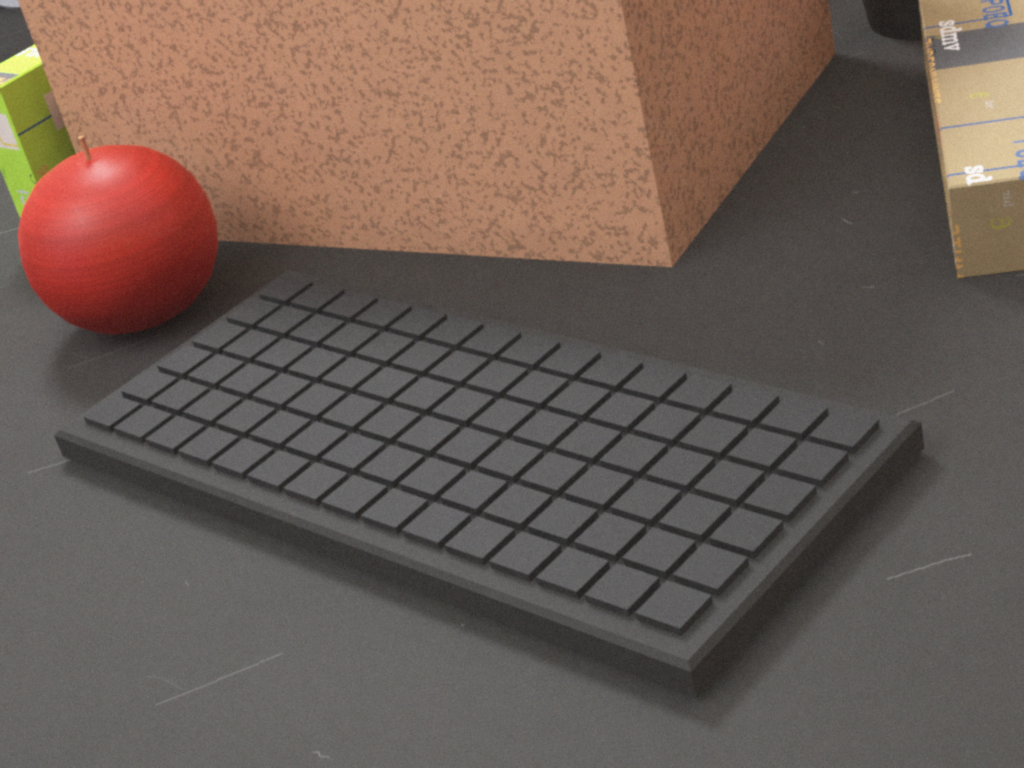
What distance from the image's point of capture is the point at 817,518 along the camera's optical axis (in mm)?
549

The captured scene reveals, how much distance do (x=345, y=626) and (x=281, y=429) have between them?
0.102 meters

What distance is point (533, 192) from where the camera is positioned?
0.739m

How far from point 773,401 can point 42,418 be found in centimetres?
30.7

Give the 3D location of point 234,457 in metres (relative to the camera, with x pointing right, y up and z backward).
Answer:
(-0.099, -0.026, -0.645)

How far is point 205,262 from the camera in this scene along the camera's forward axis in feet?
2.500

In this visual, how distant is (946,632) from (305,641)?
0.199m

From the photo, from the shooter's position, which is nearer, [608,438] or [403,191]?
[608,438]

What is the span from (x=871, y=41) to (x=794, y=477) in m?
0.369

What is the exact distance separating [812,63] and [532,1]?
0.669 feet

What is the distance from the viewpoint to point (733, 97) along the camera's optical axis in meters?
0.766

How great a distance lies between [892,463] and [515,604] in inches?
5.06

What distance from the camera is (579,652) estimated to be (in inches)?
21.21

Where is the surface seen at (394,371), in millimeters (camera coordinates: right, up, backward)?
(-43, 5, -672)

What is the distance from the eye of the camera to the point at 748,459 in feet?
1.894

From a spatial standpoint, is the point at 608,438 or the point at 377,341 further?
the point at 377,341

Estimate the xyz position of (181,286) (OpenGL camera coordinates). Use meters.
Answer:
(-0.137, 0.040, -0.753)

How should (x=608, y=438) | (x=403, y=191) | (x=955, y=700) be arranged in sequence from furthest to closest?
(x=403, y=191) > (x=608, y=438) > (x=955, y=700)

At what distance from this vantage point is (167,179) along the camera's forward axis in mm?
749

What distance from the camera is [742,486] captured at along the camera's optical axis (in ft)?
1.857

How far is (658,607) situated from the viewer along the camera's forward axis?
0.526 metres

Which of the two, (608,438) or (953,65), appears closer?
(608,438)

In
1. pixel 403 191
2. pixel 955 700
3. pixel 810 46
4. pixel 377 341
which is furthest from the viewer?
pixel 810 46
